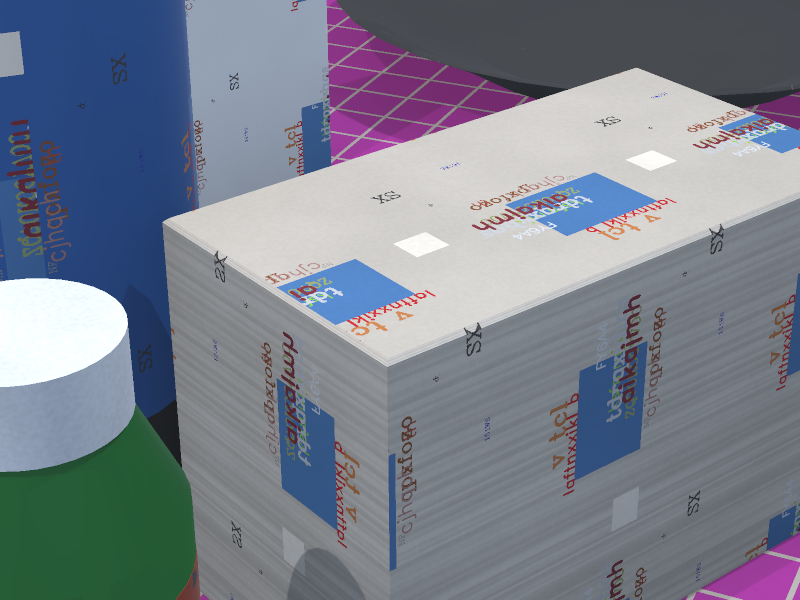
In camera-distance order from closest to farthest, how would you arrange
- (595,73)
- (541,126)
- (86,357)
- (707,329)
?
(86,357), (707,329), (541,126), (595,73)

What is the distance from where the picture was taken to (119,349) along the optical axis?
9.17 inches

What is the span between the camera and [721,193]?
310mm

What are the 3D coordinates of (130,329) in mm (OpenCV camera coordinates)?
(-48, 5, 310)

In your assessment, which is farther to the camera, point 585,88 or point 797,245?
point 585,88

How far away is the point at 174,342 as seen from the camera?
31.4 centimetres

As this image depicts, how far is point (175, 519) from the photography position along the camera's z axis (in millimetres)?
244

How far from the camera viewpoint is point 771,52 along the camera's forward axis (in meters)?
0.588

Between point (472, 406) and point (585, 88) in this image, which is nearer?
point (472, 406)

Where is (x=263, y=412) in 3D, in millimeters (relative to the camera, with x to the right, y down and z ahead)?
(-23, 19, 295)

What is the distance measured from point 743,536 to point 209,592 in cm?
10.5

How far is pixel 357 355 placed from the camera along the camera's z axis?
0.265m

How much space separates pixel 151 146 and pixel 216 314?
3.1cm

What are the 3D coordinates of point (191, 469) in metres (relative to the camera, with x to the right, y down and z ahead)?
(-0.039, 0.032, 0.325)

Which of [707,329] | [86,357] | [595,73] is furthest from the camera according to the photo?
[595,73]

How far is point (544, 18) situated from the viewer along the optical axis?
24.39 inches

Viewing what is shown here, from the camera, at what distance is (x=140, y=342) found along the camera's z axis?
12.32 inches

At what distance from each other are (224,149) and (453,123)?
0.089 meters

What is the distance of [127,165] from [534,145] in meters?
0.079

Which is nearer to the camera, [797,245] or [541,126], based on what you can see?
[797,245]

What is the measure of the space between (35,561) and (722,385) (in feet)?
0.455

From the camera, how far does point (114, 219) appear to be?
0.979 ft
